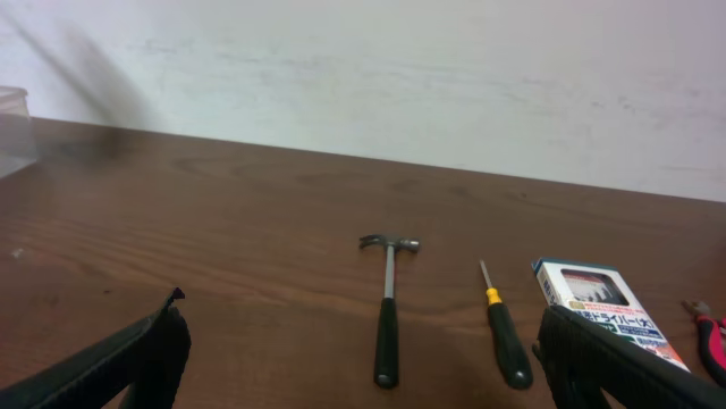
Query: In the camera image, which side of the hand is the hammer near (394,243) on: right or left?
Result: right
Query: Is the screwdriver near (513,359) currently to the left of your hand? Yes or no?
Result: no
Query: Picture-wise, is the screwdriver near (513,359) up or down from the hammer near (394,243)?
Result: down
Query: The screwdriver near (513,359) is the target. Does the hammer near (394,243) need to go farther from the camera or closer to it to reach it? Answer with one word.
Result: closer
